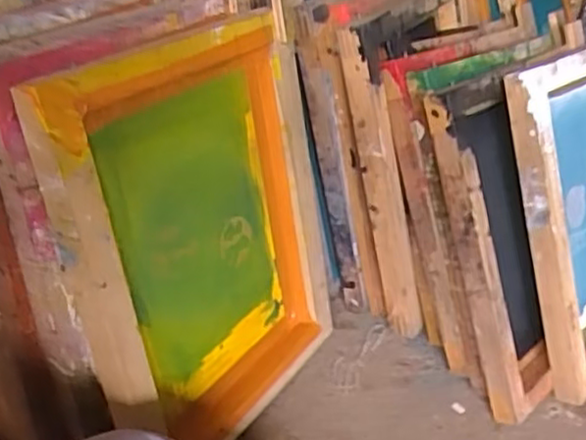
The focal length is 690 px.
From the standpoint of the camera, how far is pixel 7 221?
0.630 meters

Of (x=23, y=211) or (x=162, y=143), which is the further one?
(x=162, y=143)

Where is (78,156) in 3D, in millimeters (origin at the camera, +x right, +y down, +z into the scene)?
(-184, -54, 596)

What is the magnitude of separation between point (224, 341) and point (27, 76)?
16.09 inches

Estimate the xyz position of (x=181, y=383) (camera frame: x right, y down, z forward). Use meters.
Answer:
(-0.129, 0.189, 0.802)

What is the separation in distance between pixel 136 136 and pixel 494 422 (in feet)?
2.029

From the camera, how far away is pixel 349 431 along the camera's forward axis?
89.3cm

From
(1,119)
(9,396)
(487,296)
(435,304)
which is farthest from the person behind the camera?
(435,304)

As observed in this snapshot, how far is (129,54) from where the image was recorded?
653 mm

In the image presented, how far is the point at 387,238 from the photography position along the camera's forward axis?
98.1 centimetres

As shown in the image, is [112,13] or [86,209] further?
[112,13]

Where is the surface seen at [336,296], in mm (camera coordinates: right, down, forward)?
(67, 118, 1069)

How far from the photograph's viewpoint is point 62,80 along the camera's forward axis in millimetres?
592

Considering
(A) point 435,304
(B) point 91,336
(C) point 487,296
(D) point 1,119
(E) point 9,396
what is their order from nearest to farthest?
(D) point 1,119 → (B) point 91,336 → (E) point 9,396 → (C) point 487,296 → (A) point 435,304

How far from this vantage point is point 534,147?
878 mm

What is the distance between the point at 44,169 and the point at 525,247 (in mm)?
645

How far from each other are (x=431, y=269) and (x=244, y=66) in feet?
1.274

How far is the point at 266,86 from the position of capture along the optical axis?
2.713ft

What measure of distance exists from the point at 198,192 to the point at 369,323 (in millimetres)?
404

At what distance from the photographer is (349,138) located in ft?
3.117

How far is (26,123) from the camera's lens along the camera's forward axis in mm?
586

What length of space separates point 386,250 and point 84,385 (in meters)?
0.462

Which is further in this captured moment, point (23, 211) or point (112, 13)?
point (112, 13)
